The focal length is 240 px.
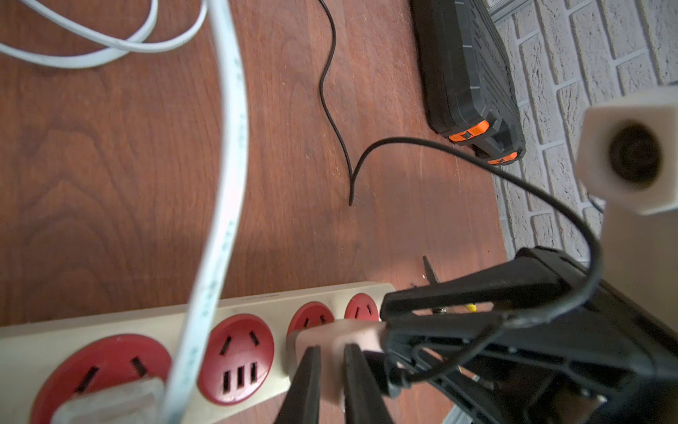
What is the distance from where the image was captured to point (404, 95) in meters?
0.325

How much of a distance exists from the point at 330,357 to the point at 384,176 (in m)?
0.200

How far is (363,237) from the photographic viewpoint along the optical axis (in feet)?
0.734

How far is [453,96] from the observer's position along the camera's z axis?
1.080ft

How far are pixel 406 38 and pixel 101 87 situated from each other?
0.387 m

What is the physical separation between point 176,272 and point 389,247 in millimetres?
190

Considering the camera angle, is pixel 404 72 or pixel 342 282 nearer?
pixel 342 282

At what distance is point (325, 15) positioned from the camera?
0.770 ft

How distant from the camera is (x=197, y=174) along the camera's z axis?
5.29 inches

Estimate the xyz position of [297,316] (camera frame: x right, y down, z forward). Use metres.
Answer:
(-0.020, 0.051, 0.130)

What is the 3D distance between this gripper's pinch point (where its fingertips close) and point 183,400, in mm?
51

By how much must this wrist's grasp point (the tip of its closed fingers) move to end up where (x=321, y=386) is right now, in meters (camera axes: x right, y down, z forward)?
(-0.005, 0.013, 0.001)

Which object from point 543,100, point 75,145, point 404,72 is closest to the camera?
point 75,145

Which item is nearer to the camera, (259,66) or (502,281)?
(502,281)

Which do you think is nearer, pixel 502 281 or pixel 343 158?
pixel 502 281

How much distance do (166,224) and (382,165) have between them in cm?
20.7

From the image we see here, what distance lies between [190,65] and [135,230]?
0.095 meters

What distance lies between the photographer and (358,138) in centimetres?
24.1

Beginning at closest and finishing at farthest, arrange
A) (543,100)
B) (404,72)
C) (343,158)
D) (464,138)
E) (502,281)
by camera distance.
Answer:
(502,281) < (343,158) < (404,72) < (464,138) < (543,100)

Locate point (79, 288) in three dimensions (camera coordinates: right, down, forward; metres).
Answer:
(-0.106, 0.028, 0.098)

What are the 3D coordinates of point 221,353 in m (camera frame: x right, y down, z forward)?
(-0.049, 0.055, 0.103)

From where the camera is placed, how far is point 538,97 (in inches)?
22.35

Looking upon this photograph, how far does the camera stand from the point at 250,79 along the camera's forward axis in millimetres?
167

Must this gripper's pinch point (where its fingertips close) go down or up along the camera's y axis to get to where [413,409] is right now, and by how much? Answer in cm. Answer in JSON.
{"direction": "down", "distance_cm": 13.1}

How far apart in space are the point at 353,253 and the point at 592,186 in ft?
0.507

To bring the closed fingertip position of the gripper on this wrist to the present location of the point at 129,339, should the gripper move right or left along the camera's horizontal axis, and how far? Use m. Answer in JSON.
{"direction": "left", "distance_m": 0.073}

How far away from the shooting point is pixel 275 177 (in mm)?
168
